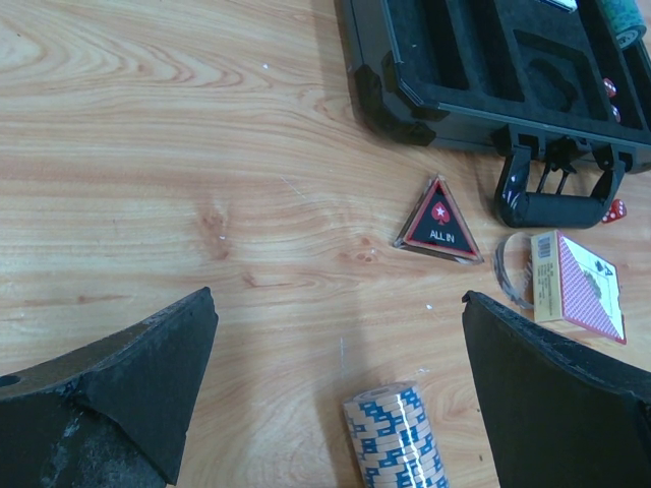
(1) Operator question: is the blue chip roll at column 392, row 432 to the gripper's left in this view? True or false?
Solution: False.
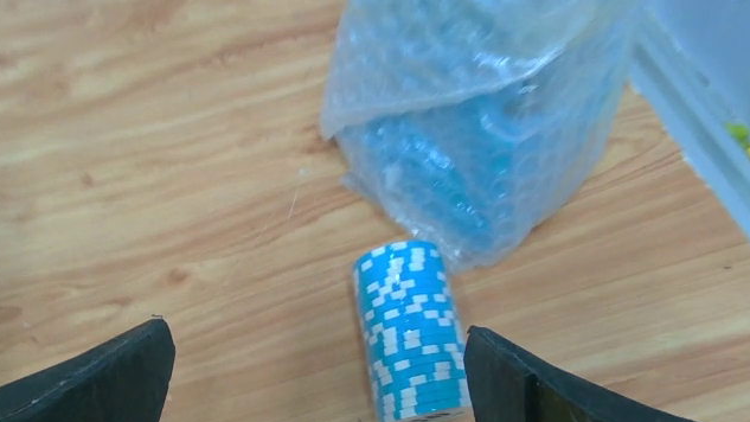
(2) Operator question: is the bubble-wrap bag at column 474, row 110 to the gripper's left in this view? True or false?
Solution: False.
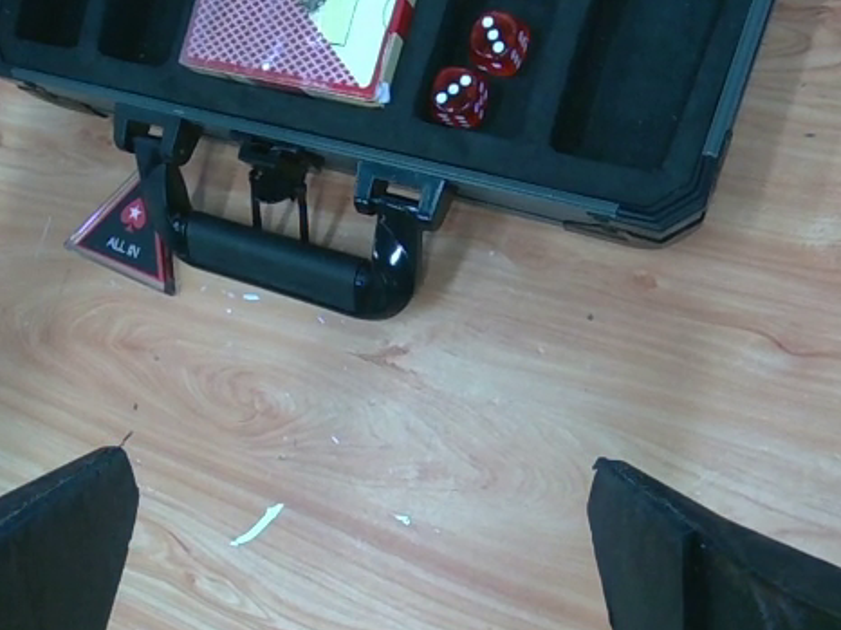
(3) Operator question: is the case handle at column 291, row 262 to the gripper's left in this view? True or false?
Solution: True.
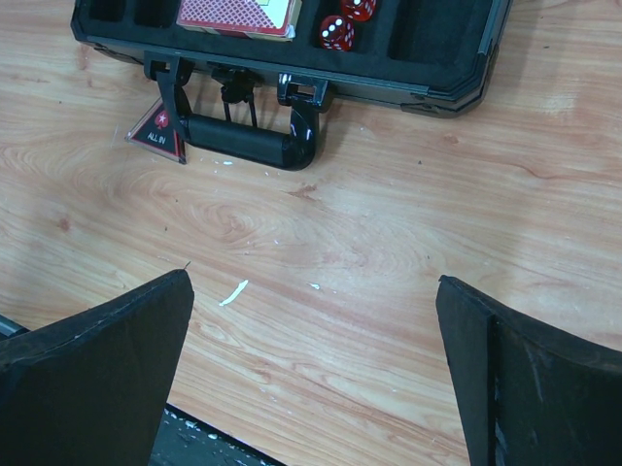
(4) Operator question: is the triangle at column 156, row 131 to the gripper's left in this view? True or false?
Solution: True.
